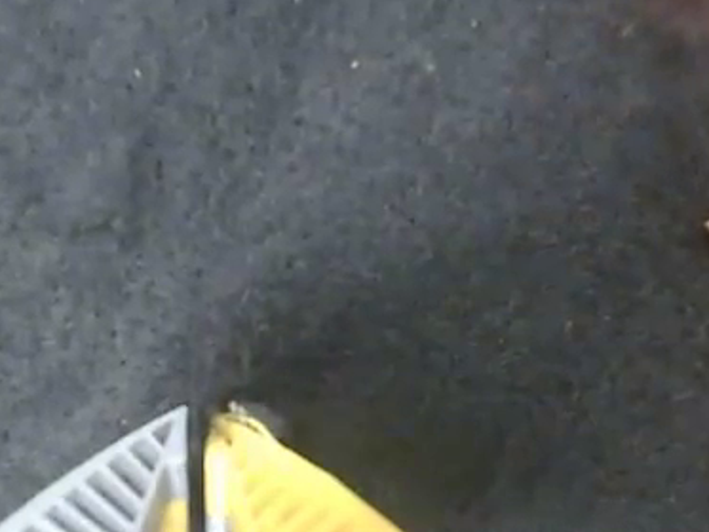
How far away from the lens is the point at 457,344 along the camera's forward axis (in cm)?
12.6

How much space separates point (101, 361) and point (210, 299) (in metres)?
0.018

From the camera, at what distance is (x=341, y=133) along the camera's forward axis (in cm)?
11.6

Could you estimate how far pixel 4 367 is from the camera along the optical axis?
4.68 inches

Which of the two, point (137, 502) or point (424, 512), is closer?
point (137, 502)

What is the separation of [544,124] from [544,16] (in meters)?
0.014

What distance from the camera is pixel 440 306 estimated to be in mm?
125

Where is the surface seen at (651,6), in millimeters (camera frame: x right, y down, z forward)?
(37, -33, 117)

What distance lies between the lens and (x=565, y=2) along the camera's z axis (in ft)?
0.379

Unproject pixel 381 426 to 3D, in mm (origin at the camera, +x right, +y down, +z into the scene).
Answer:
(4, 24, 128)

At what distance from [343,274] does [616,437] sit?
1.91 inches

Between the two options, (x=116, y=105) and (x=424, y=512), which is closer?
(x=116, y=105)

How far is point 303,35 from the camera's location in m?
0.112

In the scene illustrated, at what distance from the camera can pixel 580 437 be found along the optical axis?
0.133 m

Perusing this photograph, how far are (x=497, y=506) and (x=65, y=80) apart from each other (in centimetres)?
8.8

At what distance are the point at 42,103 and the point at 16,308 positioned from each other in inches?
1.14

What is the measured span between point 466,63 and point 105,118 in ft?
0.156

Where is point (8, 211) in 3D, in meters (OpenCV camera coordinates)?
(-0.047, -0.007, 0.113)

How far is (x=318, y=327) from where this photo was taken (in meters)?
0.123

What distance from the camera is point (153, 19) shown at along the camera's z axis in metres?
0.109
